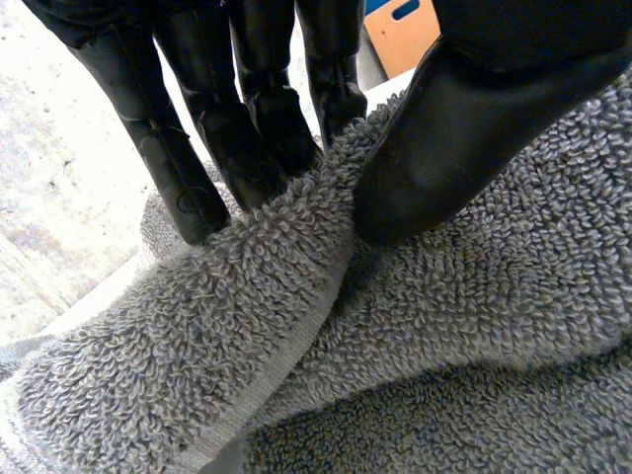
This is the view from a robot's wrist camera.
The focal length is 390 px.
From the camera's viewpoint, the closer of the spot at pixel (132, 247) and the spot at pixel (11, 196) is the spot at pixel (11, 196).
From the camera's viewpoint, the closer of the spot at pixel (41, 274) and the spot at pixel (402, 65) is the spot at pixel (41, 274).
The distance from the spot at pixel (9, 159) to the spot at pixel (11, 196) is 2.0 in.
